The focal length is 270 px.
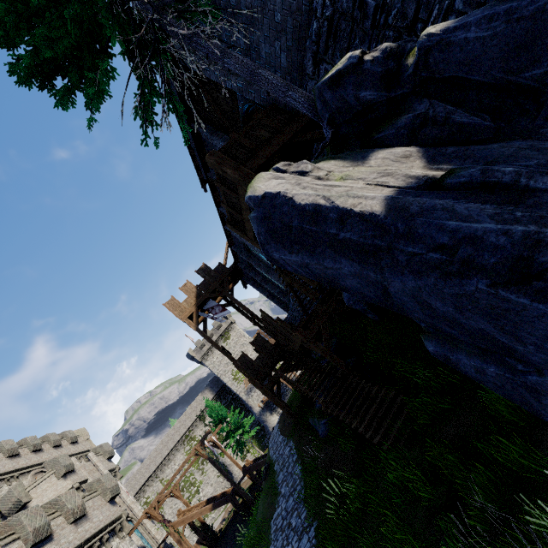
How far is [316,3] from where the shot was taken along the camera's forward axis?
19.1ft

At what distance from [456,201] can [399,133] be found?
5.10 ft

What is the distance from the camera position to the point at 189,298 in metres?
23.8

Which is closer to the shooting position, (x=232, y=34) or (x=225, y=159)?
(x=225, y=159)

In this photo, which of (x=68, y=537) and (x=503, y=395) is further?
(x=68, y=537)

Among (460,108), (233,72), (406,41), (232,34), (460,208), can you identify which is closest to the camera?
(460,208)

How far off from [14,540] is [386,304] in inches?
879

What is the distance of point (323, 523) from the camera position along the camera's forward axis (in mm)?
9117

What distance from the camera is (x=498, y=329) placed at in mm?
2330

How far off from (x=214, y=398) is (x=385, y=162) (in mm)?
58525

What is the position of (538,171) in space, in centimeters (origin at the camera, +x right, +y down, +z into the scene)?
(203, -79, 211)

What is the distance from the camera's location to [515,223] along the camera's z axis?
184 cm

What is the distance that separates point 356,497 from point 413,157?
9665 millimetres

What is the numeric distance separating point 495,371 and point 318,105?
431cm

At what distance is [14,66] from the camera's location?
195 inches

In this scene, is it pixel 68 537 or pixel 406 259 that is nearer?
pixel 406 259

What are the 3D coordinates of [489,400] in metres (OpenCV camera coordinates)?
(4.77, 2.80, 6.07)

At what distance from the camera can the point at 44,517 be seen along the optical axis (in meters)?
15.4

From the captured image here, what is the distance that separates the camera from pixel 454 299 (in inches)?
90.4

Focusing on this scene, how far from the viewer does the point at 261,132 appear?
25.6 feet

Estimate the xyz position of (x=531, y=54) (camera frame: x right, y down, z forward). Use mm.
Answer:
(2256, -1926, 2402)

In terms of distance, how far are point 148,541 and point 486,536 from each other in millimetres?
35172

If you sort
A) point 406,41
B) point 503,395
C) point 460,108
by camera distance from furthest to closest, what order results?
point 503,395 → point 406,41 → point 460,108
